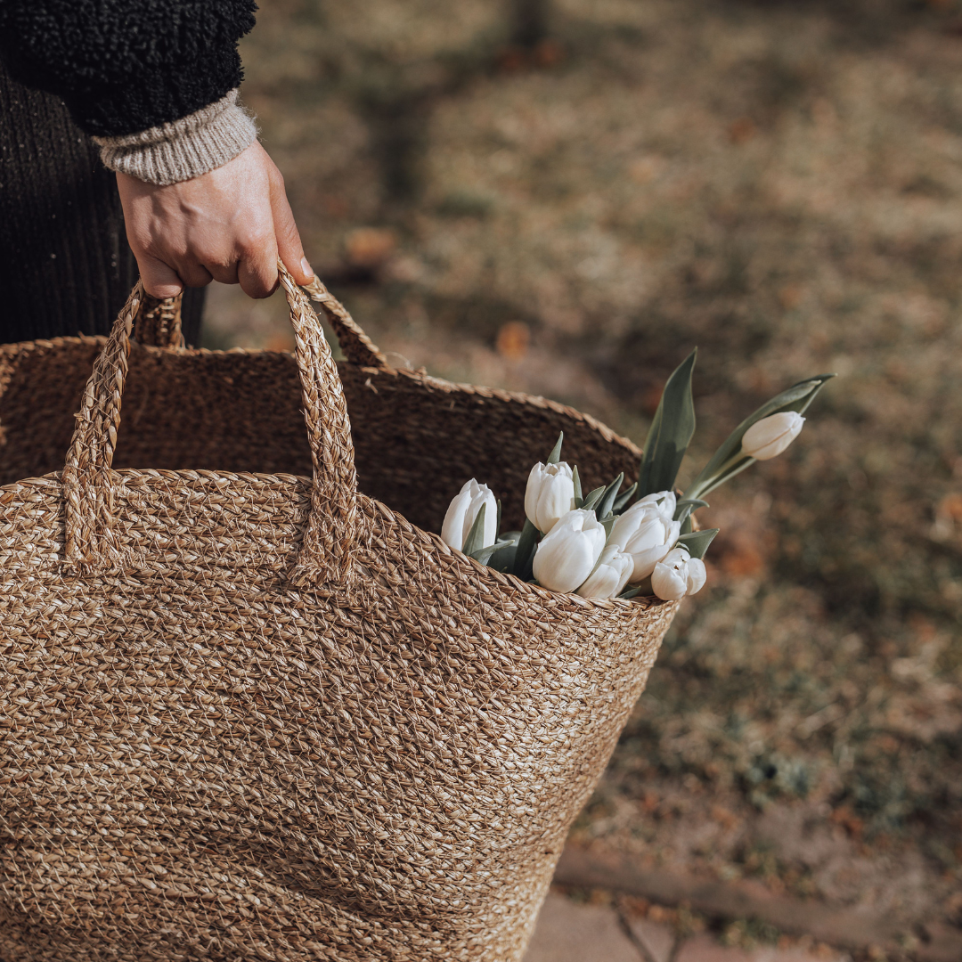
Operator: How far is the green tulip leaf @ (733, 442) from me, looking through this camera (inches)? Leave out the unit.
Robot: 30.1
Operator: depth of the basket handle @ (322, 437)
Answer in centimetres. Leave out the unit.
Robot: 66.6
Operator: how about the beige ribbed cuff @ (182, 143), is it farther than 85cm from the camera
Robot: No
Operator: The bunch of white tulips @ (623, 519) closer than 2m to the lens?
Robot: Yes
